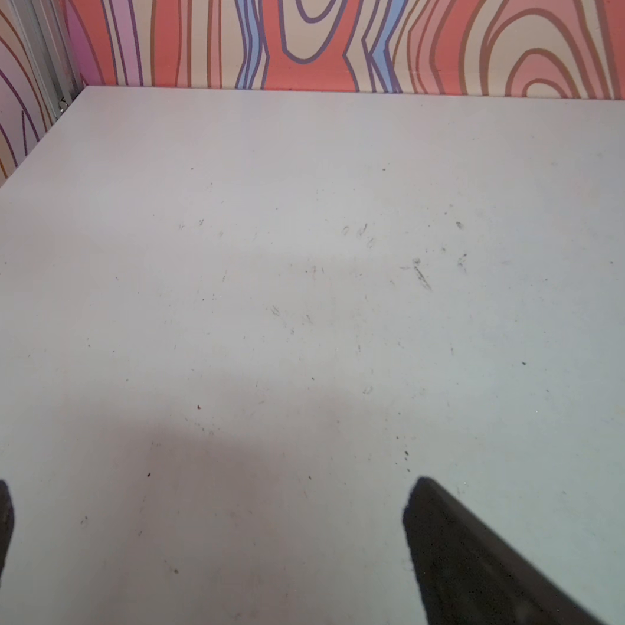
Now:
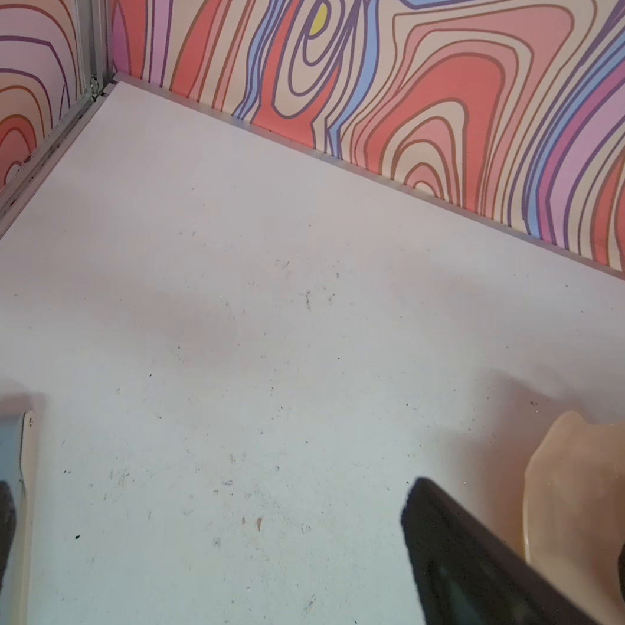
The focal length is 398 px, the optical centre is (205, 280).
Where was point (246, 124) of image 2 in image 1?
[256, 91]
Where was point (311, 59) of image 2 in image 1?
out of view
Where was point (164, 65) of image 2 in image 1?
[138, 55]
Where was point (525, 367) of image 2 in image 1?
out of view
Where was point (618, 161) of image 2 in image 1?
out of view
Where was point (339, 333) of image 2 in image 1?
[504, 317]
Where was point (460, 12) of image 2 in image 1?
out of view
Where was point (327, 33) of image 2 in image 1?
out of view
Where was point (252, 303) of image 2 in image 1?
[321, 300]
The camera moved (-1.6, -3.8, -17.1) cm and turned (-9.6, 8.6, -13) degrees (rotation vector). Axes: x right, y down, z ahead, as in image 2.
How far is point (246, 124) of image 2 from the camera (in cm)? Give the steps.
Match in image 1: (256, 91)
Lens distortion: small, but non-square pixels can throw off triangulation
Estimated depth ~ 55.3 cm
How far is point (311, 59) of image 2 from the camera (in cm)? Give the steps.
Match in image 1: out of view, so can't triangulate
Estimated depth ~ 48.5 cm
